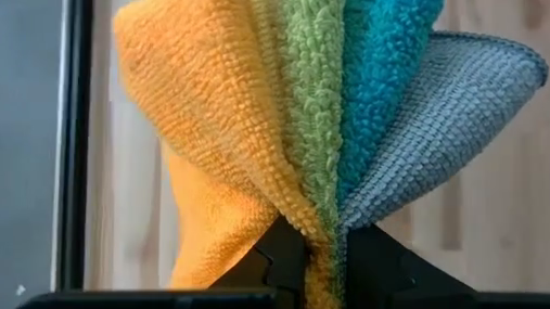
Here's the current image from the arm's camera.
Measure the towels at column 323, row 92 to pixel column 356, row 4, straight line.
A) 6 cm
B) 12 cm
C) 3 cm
C
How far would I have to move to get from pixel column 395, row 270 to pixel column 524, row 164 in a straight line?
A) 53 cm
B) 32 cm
B
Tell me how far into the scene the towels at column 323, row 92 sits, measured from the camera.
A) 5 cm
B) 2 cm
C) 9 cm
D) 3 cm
C
